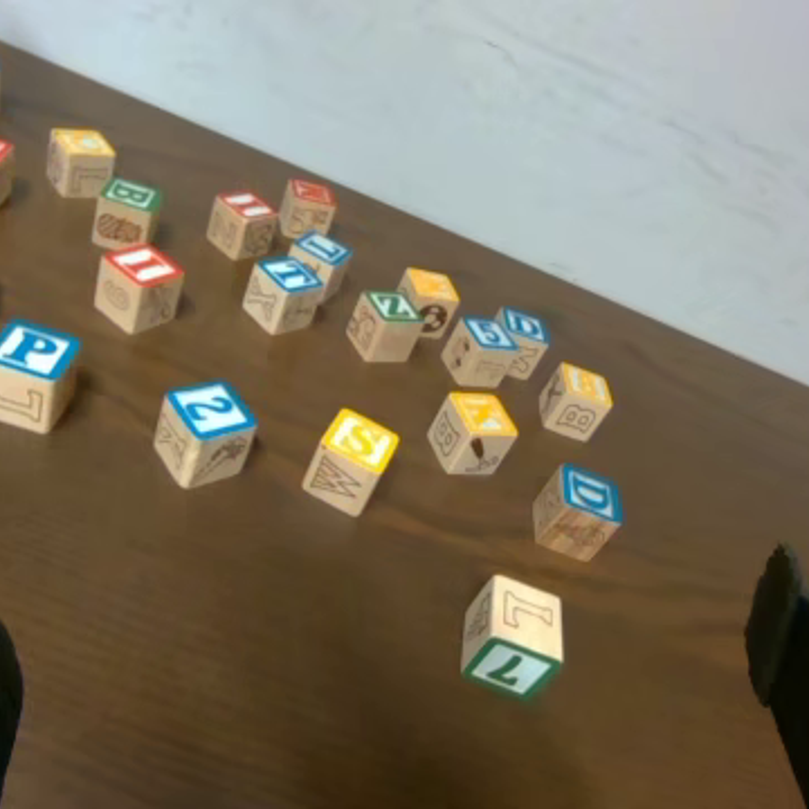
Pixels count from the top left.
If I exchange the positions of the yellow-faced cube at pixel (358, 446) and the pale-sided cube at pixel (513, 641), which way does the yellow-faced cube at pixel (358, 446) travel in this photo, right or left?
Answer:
right
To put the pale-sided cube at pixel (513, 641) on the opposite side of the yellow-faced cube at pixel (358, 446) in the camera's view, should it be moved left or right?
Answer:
left
